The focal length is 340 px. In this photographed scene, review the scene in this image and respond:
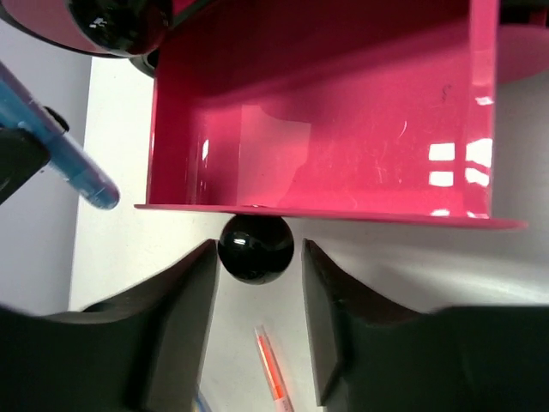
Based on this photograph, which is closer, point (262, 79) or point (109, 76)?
point (262, 79)

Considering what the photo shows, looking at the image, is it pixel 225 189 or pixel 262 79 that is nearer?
pixel 262 79

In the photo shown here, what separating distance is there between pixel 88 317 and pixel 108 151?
593mm

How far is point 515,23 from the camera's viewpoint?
10.7 cm

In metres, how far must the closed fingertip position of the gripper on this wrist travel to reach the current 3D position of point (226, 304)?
0.17

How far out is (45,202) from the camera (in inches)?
27.82

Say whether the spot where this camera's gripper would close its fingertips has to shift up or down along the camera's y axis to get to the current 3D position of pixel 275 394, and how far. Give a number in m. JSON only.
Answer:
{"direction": "down", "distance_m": 0.118}

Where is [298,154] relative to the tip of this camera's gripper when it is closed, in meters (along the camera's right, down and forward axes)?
(0.017, -0.042, 0.004)

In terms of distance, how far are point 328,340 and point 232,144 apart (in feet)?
0.41

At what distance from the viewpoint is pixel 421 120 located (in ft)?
0.37

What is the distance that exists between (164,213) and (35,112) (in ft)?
0.96

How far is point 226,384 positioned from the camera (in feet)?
0.97

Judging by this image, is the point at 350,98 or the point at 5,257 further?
the point at 5,257

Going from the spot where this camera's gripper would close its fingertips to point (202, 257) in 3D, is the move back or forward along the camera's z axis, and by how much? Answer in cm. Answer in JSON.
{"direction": "back", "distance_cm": 2.8}

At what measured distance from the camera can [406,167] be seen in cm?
11.7

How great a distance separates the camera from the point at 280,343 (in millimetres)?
251

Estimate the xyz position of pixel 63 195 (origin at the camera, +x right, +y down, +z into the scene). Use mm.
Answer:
(-462, -35, 729)

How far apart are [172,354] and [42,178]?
2.549 feet

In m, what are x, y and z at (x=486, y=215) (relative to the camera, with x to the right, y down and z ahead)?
(0.054, 0.001, 0.085)

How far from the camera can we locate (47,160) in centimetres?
12.3

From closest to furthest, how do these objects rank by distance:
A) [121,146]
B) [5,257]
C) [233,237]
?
1. [233,237]
2. [121,146]
3. [5,257]

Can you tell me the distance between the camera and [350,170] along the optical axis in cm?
13.3

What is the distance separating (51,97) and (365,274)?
2.519 ft

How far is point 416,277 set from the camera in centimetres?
18.0

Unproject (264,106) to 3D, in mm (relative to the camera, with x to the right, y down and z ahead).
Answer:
(-5, -52, 168)

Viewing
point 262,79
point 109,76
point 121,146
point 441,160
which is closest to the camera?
point 441,160

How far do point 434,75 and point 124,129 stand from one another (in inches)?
20.47
